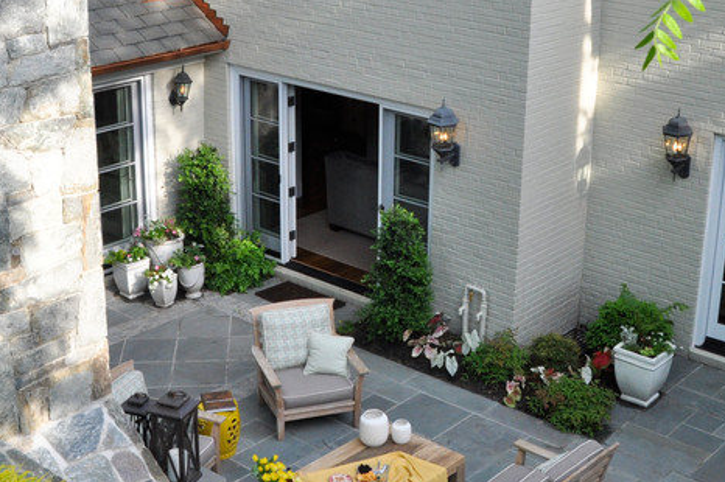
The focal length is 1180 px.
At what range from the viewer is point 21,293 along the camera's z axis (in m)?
6.91

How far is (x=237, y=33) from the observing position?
13.7 metres

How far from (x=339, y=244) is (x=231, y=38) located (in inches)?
117

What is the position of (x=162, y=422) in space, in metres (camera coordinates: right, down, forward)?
(-1.39, 1.26, 8.43)

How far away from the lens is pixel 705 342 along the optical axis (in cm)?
1231

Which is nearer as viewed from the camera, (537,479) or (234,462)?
(537,479)

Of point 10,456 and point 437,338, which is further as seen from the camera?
point 437,338

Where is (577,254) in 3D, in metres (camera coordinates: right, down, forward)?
(2.33, 0.14, 12.72)

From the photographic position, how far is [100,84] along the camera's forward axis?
13.2 meters

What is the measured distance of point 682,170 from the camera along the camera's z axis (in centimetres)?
1158

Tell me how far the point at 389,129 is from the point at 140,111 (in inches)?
120

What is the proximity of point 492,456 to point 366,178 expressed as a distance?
510 centimetres

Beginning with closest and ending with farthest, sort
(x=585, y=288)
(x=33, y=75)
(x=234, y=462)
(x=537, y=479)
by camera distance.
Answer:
(x=33, y=75) → (x=537, y=479) → (x=234, y=462) → (x=585, y=288)

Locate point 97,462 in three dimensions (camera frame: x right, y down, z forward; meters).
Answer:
(-1.57, 1.31, 7.23)

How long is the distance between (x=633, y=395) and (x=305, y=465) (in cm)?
339

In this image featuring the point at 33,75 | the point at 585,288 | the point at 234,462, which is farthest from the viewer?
the point at 585,288

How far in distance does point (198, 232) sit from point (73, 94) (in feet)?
24.3

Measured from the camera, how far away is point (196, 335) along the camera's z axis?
13.0 meters

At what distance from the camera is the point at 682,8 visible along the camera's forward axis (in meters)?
2.78

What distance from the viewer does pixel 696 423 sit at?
11224 mm

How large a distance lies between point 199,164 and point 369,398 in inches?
156

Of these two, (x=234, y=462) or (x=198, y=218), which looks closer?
(x=234, y=462)

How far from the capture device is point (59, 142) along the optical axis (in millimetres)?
6819
